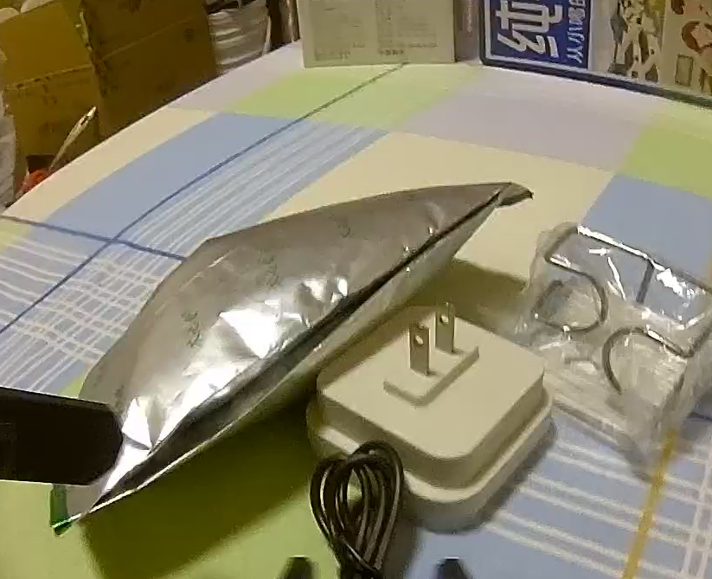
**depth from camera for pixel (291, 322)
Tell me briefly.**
Along the camera's viewing axis, pixel (291, 322) is 18.6 cm out.

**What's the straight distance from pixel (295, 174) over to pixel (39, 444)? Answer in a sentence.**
Measured point to point, pixel (295, 174) and pixel (39, 444) are 27.6 cm apart.

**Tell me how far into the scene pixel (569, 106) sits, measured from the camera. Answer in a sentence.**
The distance between the camera and pixel (569, 106) comes out to 44.5 cm.

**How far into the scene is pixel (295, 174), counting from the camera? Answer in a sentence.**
Seen from the camera, pixel (295, 174) lies at a depth of 37.5 cm.

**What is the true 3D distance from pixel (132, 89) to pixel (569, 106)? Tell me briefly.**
The distance of pixel (132, 89) from pixel (569, 106) is about 91.4 cm.

